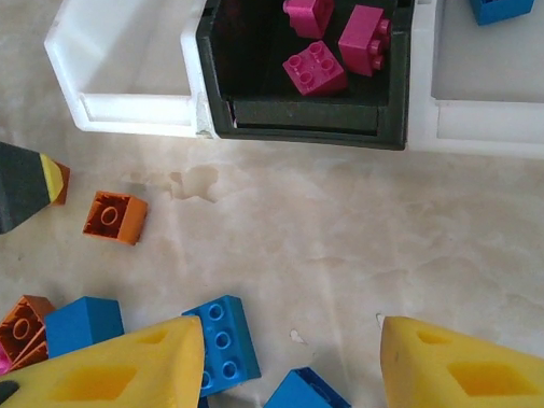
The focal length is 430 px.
To face the empty white bin at (129, 33) head-on, the arm should shift in its camera frame up.
In the gripper's forward direction, the gap from the tips to the black bin at (311, 120) measures 6.7 inches.
Horizontally, the empty white bin at (129, 33) is offset from the gripper to the left.
The gripper's remaining advance to be level with the empty white bin at (129, 33) is 11.9 inches.
Measured left/right from the fingertips, the black bin at (311, 120) sits 0.5 inches to the right.
